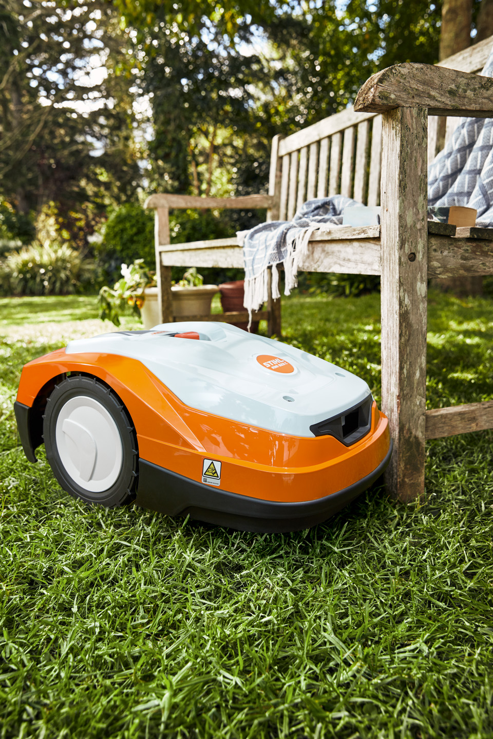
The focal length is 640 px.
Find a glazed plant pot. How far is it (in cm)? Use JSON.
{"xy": [179, 303], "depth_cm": 258.4}
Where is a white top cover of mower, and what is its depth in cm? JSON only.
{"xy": [239, 374], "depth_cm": 105.4}
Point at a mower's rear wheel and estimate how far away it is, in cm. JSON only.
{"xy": [90, 441], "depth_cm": 110.9}
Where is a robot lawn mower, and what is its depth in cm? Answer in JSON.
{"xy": [204, 426], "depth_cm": 98.9}
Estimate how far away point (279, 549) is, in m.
1.072
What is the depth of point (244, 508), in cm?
97.4
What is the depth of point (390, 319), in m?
1.156
